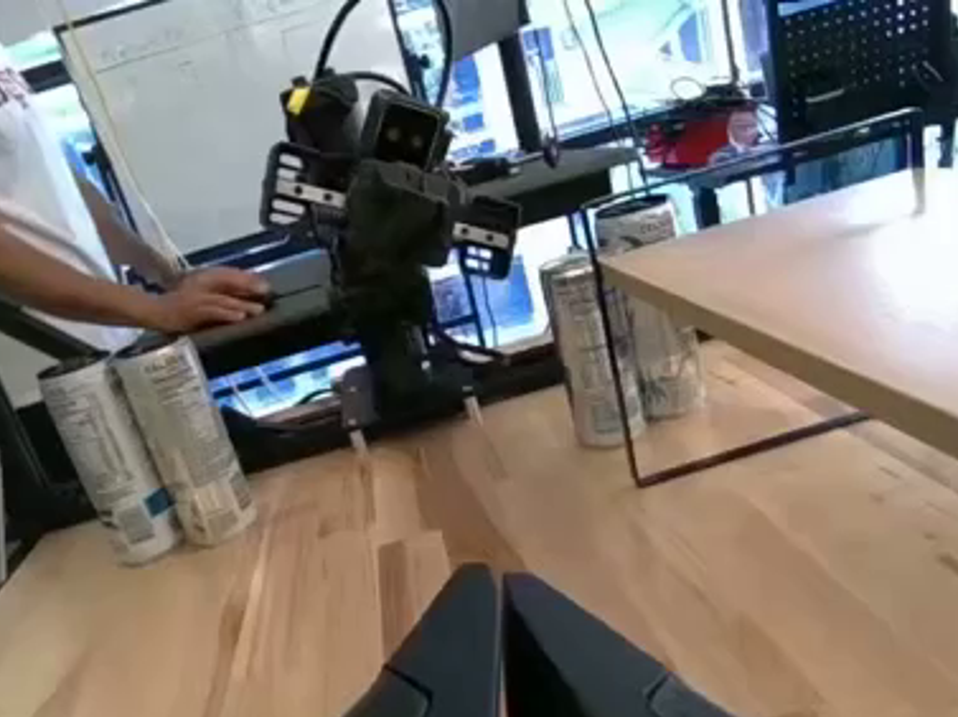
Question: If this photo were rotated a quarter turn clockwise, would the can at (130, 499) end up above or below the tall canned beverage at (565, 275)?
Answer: Above.

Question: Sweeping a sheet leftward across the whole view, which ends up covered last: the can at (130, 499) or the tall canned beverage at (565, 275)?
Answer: The can.

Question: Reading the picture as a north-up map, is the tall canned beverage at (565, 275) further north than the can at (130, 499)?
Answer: Yes.

